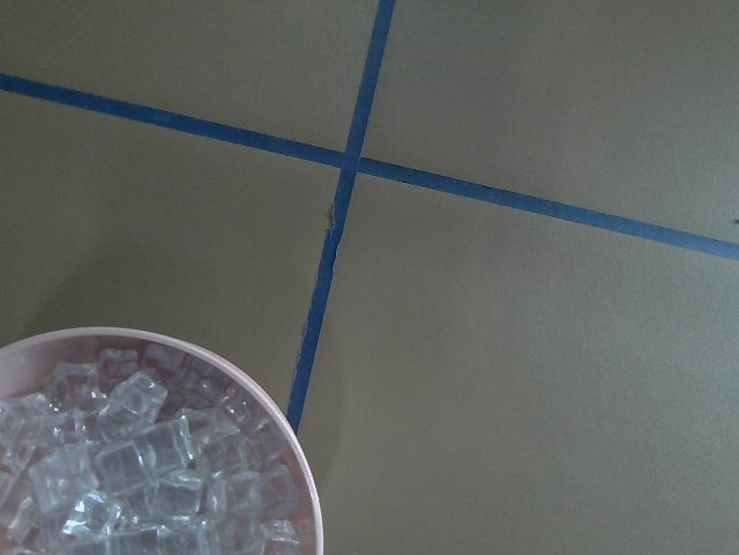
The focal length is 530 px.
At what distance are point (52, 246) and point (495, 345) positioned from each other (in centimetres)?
28.9

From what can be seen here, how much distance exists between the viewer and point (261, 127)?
0.340 m

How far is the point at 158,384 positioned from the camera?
27.6 cm

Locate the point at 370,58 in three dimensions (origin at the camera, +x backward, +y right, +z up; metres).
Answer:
(-0.343, -0.001, 0.139)

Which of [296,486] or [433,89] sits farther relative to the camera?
[433,89]

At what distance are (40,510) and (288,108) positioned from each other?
0.858ft

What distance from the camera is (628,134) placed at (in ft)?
1.154

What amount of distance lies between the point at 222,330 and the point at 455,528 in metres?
0.199

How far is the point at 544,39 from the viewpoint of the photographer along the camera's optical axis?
1.142ft

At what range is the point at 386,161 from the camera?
0.344m

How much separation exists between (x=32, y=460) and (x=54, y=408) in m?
0.030

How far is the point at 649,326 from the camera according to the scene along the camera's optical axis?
35.4 centimetres

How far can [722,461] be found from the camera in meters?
0.358

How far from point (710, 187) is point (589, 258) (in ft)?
0.313

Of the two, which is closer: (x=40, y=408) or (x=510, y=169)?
(x=40, y=408)

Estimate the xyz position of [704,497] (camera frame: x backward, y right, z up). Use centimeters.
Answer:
(-35.8, 22.5, -14.9)

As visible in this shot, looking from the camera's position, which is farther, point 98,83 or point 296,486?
point 98,83

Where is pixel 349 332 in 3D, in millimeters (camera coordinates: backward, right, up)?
(-344, -14, -36)

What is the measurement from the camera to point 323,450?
344mm

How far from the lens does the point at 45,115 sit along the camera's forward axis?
1.092 feet

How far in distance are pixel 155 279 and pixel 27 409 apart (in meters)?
0.100
